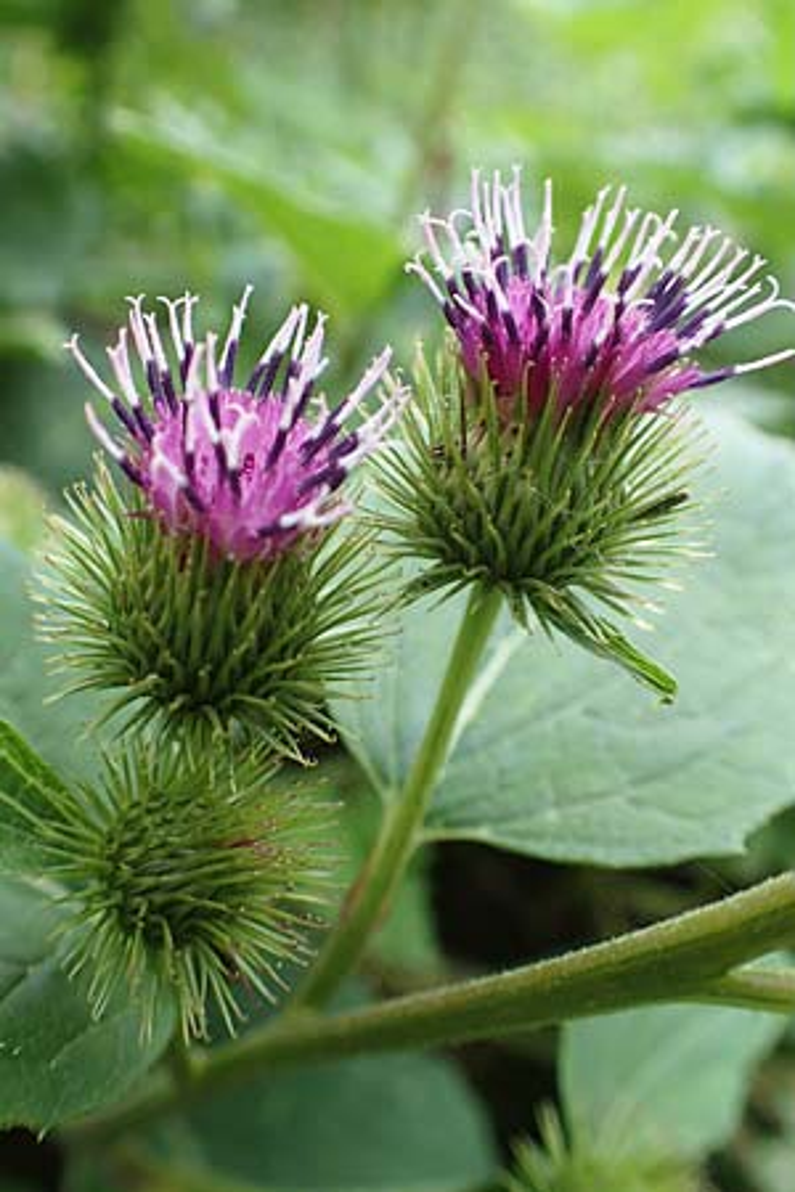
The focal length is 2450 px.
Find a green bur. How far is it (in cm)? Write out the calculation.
Location: (541, 507)
Opposite edges: (404, 438), (669, 570)
Size in pixels = sqrt((669 - 404)**2 + (570 - 438)**2) = 296 px
Actual size ~ 2.0 cm
Distance from the camera = focal length * actual size / size in pixels = 2450 * 2.0 / 296 = 16.6 cm
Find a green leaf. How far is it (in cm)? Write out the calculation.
Location: (663, 1074)
Opposite edges: (563, 1090), (772, 1044)
Size in pixels = sqrt((772 - 563)**2 + (1090 - 1044)**2) = 214 px
Actual size ~ 2.0 cm
Distance from the camera = focal length * actual size / size in pixels = 2450 * 2.0 / 214 = 22.9 cm
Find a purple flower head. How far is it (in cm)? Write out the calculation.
Location: (234, 427)
Opposite edges: (67, 345), (351, 470)
Size in pixels = sqrt((351 - 67)**2 + (470 - 345)**2) = 310 px
Actual size ~ 2.0 cm
Distance from the camera = focal length * actual size / size in pixels = 2450 * 2.0 / 310 = 15.8 cm
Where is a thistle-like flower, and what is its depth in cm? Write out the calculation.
Location: (218, 533)
Opposite edges: (197, 729), (245, 295)
Size in pixels = sqrt((245 - 197)**2 + (729 - 295)**2) = 437 px
Actual size ~ 2.9 cm
Distance from the camera = focal length * actual size / size in pixels = 2450 * 2.9 / 437 = 16.3 cm
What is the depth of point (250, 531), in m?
0.16
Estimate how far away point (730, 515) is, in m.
0.21
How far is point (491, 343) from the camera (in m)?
0.17
